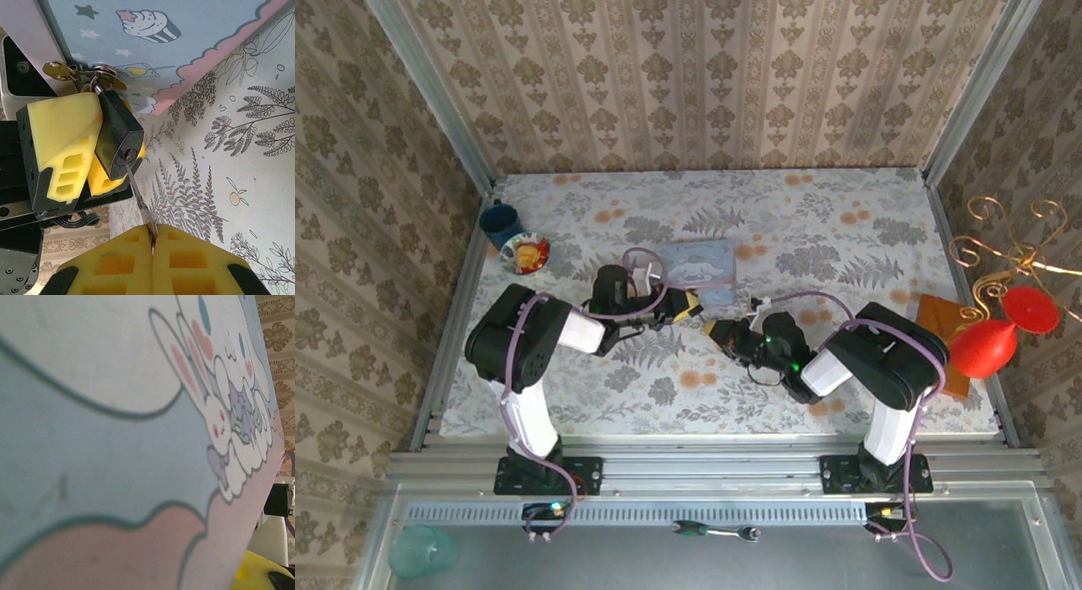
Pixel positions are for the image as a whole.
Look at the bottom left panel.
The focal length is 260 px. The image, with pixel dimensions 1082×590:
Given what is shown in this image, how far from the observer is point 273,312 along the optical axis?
61.4 centimetres

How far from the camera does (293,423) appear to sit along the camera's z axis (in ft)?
2.083

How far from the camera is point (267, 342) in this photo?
0.628 meters

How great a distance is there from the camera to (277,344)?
0.621m

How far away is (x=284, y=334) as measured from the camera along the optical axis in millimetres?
612

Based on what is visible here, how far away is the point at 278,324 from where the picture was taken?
0.614m

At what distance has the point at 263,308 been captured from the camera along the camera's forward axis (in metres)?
0.621

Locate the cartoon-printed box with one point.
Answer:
[80, 421]
